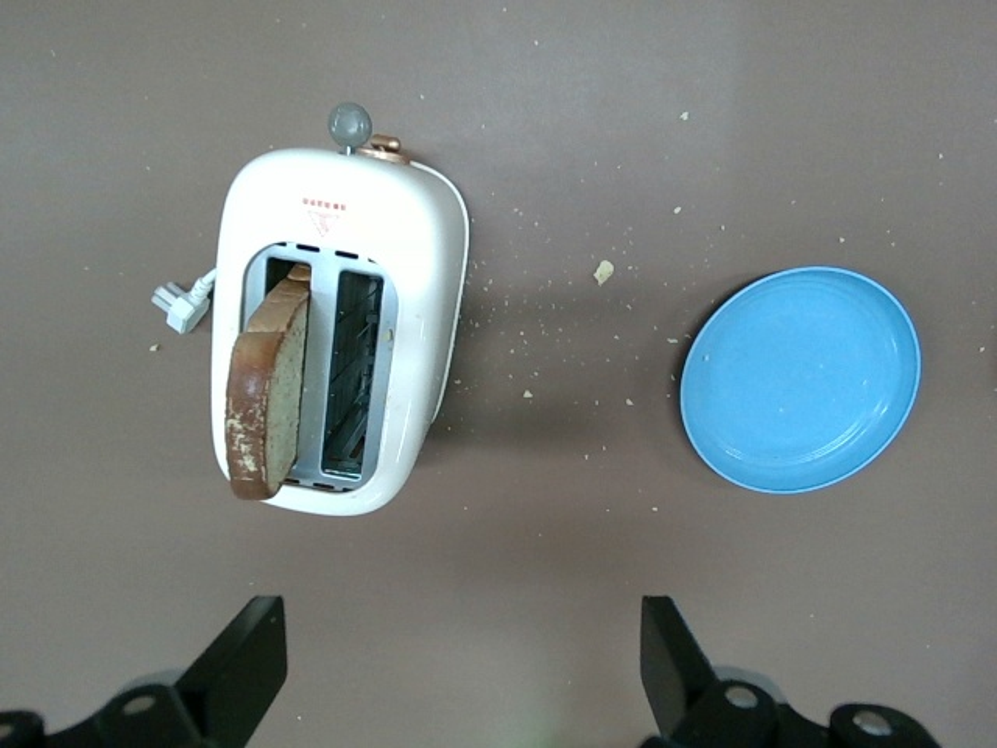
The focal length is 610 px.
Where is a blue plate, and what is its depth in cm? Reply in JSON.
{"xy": [799, 379], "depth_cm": 51.8}
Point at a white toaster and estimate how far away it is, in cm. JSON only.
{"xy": [419, 250], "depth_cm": 33.5}
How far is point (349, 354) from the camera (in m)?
0.39
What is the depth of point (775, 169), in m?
0.47
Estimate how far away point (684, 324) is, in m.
0.51
